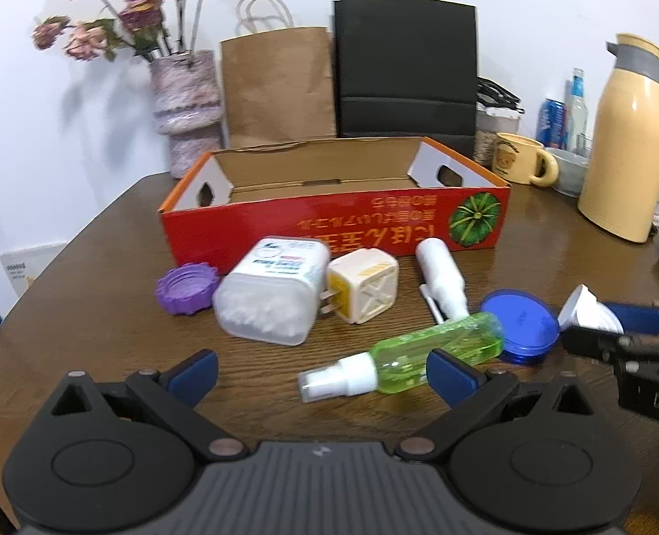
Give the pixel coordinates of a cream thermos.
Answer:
(625, 146)

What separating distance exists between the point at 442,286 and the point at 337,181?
0.306m

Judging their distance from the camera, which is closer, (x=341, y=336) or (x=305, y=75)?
(x=341, y=336)

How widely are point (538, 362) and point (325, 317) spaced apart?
0.165 m

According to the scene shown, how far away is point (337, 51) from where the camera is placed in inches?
19.14

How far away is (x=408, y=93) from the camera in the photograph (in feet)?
1.664

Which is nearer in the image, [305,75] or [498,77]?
[305,75]

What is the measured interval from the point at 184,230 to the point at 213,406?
0.503 ft

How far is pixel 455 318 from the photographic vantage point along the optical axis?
0.714ft

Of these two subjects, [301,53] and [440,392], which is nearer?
[440,392]

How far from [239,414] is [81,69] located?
2.729 feet

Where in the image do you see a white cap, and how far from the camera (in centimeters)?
[588, 314], 17.9 centimeters

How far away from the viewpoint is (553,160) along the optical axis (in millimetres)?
449

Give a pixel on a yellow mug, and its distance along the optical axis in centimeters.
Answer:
[522,159], 48.9 centimeters

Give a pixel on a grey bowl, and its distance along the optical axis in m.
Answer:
(571,172), 0.445 m

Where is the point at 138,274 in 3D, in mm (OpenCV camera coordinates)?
(-200, 7, 302)

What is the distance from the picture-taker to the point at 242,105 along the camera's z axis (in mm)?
556

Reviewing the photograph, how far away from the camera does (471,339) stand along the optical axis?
0.602 feet

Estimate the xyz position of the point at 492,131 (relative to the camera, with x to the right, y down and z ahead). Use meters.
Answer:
(0.323, -0.270, 0.551)

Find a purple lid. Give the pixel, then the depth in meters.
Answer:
[187,288], 0.249 meters

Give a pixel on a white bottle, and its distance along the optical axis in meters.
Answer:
(441, 277), 0.242 meters

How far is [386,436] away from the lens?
162mm

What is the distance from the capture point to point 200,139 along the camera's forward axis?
540mm
